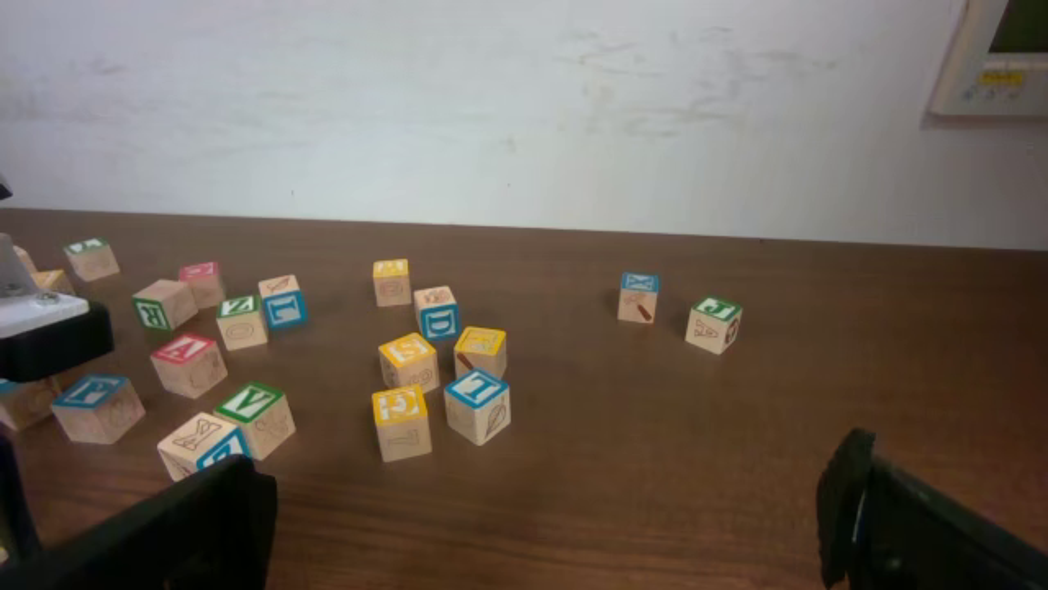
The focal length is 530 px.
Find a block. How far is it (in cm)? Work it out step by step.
Position in the image: (95, 408)
Opposite edges: (81, 381), (117, 439)
Size in pixels = √((117 − 81)² + (439 − 381)²) = 68 px
Actual size ≈ 4.4 cm
Depth = focal length × actual size ÷ size in pixels = 530 × 4.4 ÷ 68 = 34.3 cm
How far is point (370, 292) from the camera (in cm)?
50.2
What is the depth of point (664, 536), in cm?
27.8
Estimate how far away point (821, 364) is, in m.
0.406
